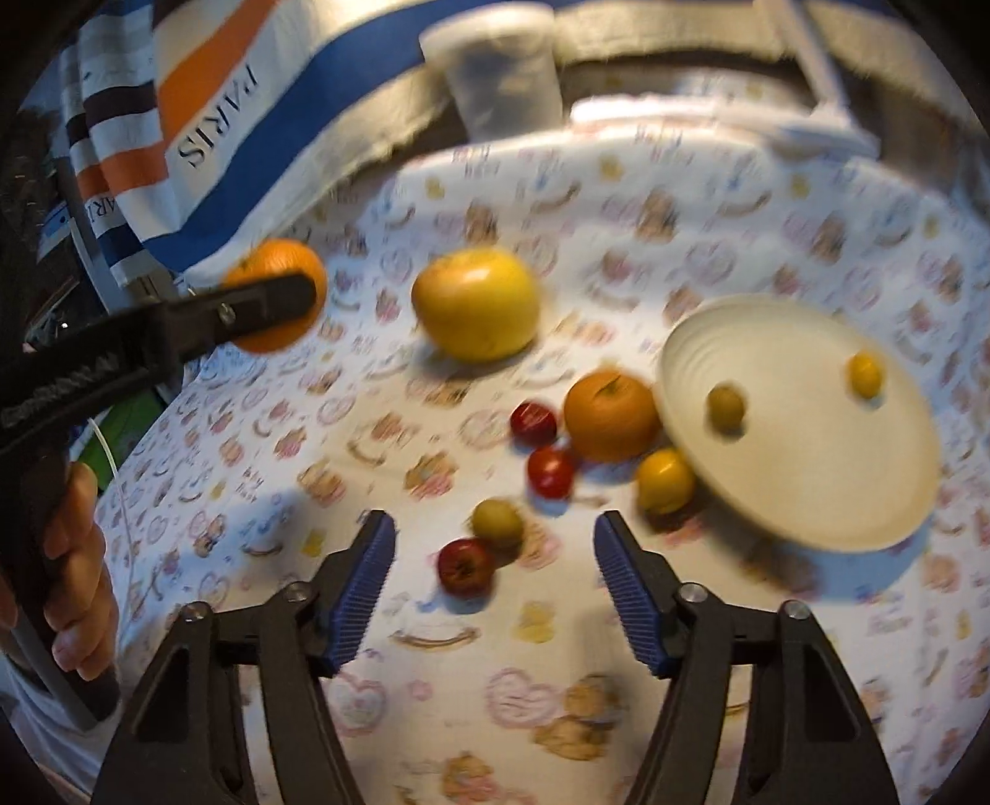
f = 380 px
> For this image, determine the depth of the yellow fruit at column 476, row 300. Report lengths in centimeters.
Maybe 23.2 cm.
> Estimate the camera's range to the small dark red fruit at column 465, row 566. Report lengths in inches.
It's roughly 5.8 in from the lens.
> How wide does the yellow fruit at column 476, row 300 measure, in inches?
3.3 in, roughly.
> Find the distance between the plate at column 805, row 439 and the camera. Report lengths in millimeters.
Maybe 158 mm.
